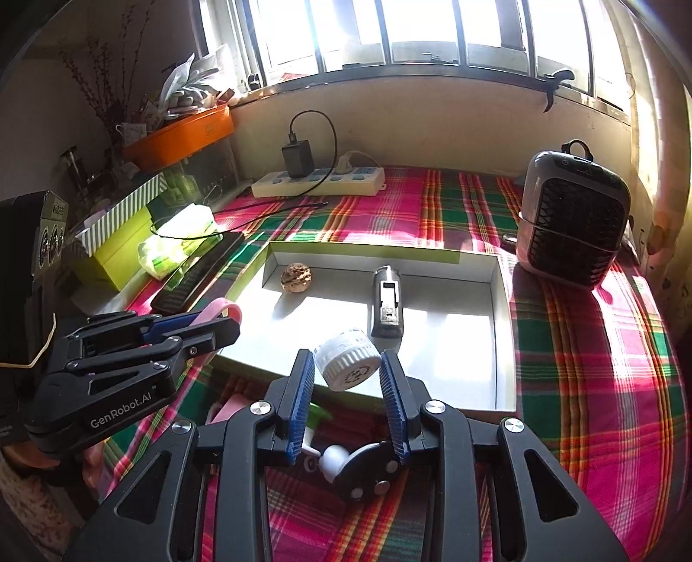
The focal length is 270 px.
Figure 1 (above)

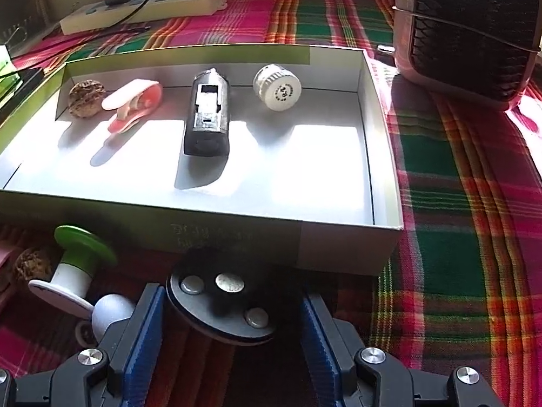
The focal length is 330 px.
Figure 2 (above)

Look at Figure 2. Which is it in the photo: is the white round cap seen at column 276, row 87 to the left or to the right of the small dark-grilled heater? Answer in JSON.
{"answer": "left"}
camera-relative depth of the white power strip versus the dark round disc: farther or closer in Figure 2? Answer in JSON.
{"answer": "farther"}
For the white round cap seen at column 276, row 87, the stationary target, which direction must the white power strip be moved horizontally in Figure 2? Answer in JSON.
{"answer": "right"}
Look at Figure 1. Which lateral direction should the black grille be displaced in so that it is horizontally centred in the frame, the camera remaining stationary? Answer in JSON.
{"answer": "left"}
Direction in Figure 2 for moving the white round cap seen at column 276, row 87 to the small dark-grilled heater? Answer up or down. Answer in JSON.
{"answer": "up"}
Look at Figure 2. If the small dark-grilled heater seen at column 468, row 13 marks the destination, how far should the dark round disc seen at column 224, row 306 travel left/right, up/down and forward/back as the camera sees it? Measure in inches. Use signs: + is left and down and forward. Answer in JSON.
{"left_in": -6.4, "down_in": -6.5, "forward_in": 1.5}
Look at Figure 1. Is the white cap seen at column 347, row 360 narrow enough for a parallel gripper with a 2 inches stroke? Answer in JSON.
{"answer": true}
